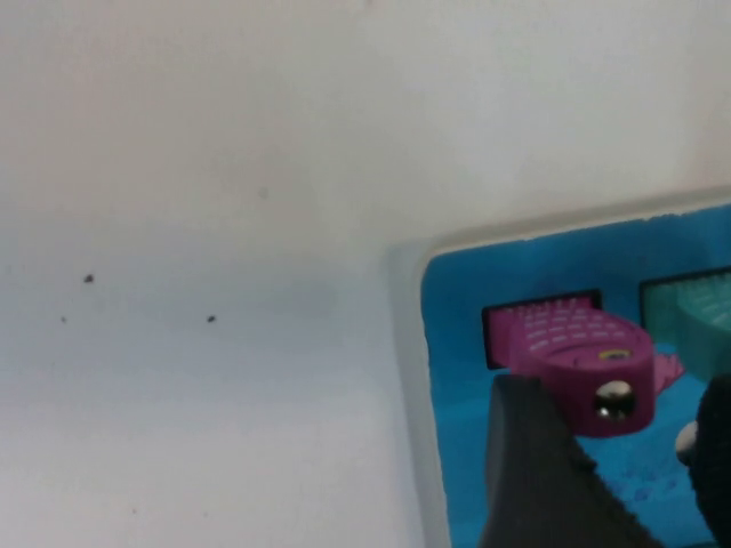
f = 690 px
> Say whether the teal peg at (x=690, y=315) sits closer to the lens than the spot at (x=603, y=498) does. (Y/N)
N
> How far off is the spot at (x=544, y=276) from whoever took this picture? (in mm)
Estimated at 140 millimeters.
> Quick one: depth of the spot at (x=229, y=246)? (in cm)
Somewhere near 14.0 centimeters.
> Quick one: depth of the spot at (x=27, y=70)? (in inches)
I'd estimate 5.2 inches.
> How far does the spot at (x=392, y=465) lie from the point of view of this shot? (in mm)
Its depth is about 152 millimeters.
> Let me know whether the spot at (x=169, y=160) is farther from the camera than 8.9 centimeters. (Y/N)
Y
